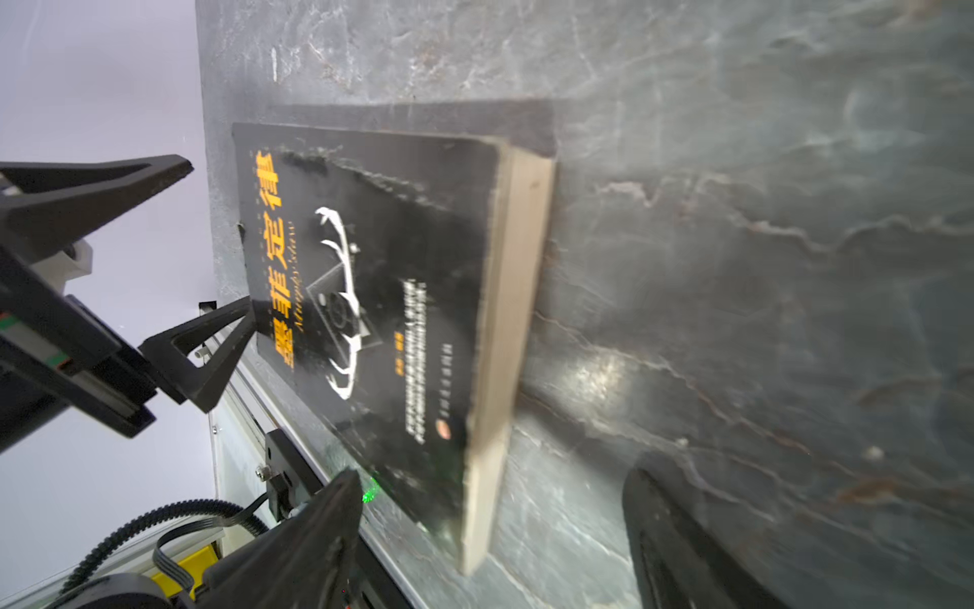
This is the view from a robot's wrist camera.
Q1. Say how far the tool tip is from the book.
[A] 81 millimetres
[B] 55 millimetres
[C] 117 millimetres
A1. A

